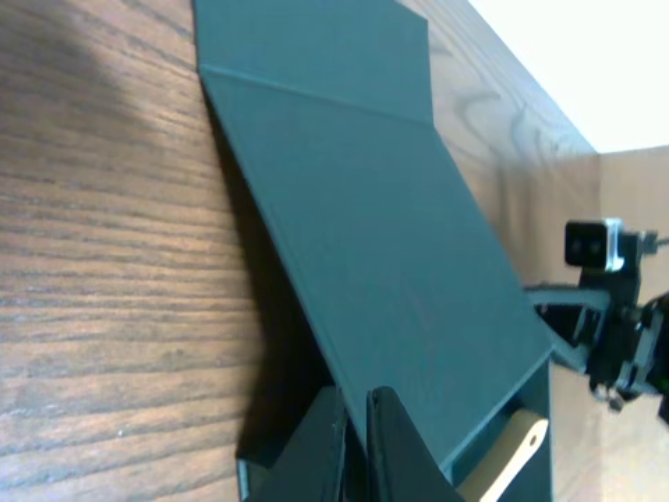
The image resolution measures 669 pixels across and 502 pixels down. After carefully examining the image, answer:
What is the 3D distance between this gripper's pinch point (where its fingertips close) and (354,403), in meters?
0.062

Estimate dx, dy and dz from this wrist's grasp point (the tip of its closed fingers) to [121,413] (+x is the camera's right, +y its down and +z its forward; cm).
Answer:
(-7.9, 2.3, 6.7)

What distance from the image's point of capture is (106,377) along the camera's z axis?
0.158m

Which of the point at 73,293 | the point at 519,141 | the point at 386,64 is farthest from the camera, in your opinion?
the point at 519,141

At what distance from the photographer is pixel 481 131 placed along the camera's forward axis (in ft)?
1.368

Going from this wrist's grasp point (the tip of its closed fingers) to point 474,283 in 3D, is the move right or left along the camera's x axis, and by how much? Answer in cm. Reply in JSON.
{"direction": "right", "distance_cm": 7.8}

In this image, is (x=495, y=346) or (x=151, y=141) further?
(x=495, y=346)

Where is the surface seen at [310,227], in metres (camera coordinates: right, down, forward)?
(-0.009, -0.009, 0.183)

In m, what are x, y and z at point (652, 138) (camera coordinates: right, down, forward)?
(0.591, -0.209, 0.802)

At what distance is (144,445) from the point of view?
16.8cm

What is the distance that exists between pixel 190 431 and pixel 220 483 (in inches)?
1.18

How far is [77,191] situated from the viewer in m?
0.152

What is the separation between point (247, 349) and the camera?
8.06 inches

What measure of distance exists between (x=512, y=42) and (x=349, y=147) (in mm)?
336

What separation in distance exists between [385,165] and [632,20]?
0.345m

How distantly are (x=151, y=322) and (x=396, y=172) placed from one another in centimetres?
15.3

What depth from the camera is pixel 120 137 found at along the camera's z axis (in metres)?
0.163

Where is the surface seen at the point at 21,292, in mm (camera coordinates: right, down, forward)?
(-94, 12, 140)

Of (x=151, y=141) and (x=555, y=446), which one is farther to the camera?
(x=555, y=446)

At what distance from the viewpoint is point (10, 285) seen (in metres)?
0.138

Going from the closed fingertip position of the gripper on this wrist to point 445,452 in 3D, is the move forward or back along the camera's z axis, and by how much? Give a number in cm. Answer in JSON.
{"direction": "forward", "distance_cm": 8.0}

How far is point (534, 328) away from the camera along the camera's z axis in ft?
0.950

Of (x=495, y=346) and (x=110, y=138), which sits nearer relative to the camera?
(x=110, y=138)

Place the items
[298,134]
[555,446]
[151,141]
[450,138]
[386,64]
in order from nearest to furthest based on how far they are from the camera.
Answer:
[151,141] → [298,134] → [386,64] → [450,138] → [555,446]

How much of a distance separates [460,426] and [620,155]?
908 mm

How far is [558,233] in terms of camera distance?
0.628 meters

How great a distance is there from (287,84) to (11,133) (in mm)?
121
